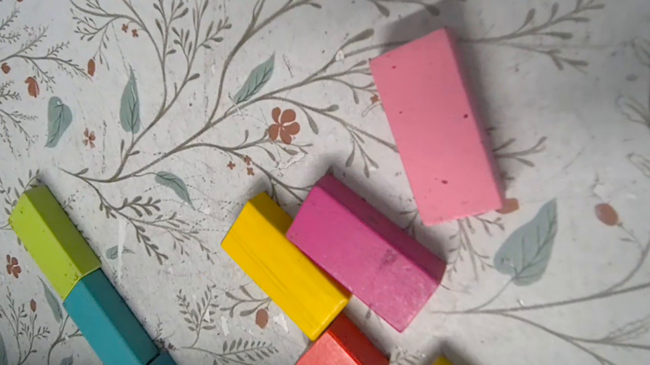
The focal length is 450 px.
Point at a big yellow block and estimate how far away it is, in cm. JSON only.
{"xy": [312, 298], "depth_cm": 19.3}
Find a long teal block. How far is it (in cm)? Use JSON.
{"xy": [117, 336], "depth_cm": 25.7}
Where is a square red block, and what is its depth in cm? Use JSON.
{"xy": [343, 364], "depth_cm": 19.3}
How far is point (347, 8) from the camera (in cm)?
17.4
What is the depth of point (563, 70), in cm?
14.7
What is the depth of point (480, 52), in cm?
15.7
